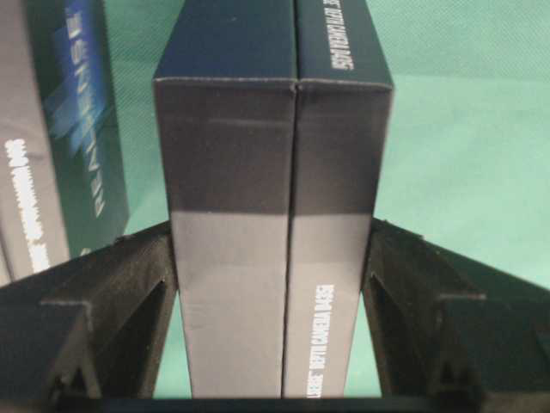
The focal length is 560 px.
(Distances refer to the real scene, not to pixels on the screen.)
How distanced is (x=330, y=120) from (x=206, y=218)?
3.9 centimetres

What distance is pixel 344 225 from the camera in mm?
138

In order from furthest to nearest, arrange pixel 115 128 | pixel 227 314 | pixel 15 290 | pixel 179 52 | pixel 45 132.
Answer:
pixel 115 128 → pixel 45 132 → pixel 227 314 → pixel 179 52 → pixel 15 290

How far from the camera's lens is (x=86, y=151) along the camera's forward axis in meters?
0.222

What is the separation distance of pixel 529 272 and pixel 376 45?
233 millimetres

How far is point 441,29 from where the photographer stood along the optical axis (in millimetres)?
253

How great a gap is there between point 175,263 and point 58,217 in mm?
70

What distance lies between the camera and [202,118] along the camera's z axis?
0.118m

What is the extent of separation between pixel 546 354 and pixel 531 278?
26.7 cm

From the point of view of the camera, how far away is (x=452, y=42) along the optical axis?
0.256m

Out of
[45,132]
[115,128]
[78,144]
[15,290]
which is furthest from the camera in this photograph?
[115,128]

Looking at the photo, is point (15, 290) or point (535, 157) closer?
point (15, 290)

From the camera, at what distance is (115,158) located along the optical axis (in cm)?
26.7

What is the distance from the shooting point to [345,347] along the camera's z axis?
0.161 meters

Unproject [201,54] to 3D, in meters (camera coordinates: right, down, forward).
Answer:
(-0.015, -0.035, 0.122)

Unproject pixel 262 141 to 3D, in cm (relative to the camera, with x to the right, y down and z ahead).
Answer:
(-0.2, -1.6, 12.2)

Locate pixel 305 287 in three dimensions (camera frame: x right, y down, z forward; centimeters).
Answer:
(0.9, 2.0, 15.1)

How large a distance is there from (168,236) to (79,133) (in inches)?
3.71

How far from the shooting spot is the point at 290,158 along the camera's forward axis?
125 millimetres

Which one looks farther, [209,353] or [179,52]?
[209,353]

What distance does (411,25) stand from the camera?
0.829 ft

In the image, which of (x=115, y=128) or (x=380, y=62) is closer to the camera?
(x=380, y=62)

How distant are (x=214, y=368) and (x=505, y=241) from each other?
0.204 meters
